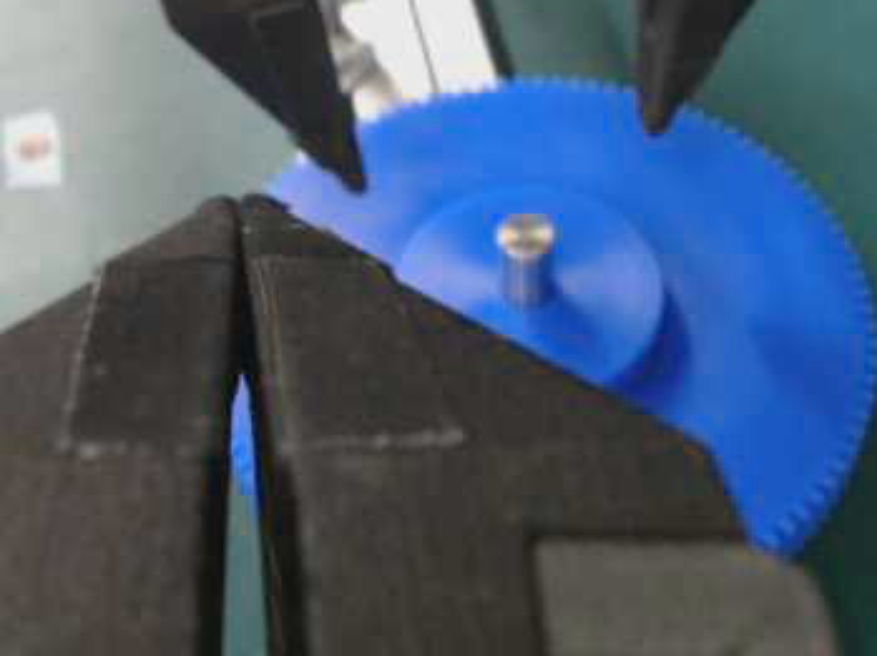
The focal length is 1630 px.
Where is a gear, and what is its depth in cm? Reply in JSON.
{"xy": [694, 328], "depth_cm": 33.4}
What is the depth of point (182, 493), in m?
0.093
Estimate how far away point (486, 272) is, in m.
0.347
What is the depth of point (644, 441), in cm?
9.5
